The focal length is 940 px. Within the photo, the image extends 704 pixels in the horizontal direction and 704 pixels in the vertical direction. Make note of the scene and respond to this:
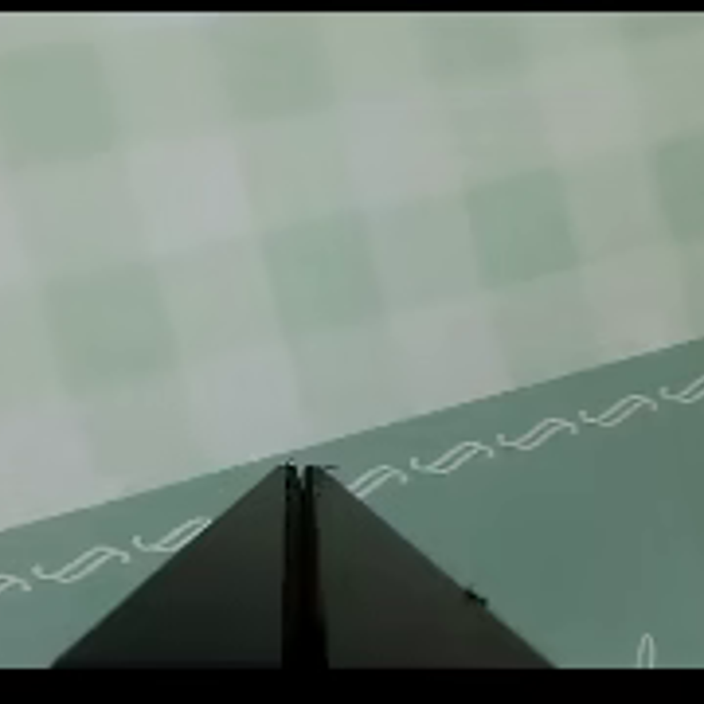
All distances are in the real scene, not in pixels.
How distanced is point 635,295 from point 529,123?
8.0 cm

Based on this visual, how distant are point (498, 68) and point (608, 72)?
48 millimetres

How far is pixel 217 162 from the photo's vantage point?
13.47 inches

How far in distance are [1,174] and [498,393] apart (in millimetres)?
199

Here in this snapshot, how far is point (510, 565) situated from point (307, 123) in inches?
7.28

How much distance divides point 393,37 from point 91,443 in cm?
18.8

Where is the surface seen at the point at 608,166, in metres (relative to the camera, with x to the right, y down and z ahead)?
(0.102, -0.074, 0.380)

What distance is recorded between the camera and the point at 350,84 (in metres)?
0.35

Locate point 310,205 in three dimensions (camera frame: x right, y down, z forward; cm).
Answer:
(-1.5, -5.5, 35.0)

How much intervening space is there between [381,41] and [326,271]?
0.09 m

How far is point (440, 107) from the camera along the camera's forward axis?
36.2 centimetres

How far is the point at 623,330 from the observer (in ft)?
1.24

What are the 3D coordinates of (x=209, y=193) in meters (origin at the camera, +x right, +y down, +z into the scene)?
(-0.052, -0.058, 0.341)

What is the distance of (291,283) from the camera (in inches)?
13.66

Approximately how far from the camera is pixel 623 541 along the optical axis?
0.38 m

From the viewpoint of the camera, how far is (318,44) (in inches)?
13.91

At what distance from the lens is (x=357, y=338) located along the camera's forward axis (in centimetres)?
35.2

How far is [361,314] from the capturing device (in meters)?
0.35
